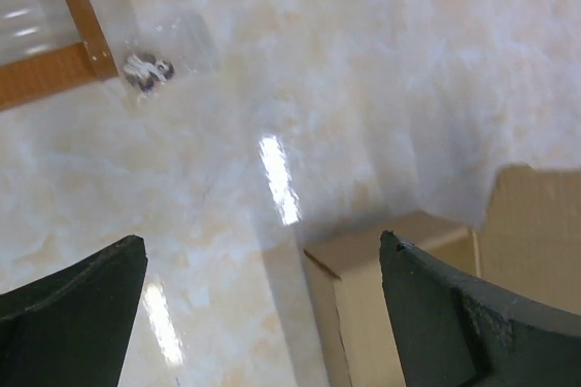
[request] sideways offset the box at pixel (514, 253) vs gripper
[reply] 15 cm to the right.
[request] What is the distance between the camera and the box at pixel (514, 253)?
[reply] 23 cm.
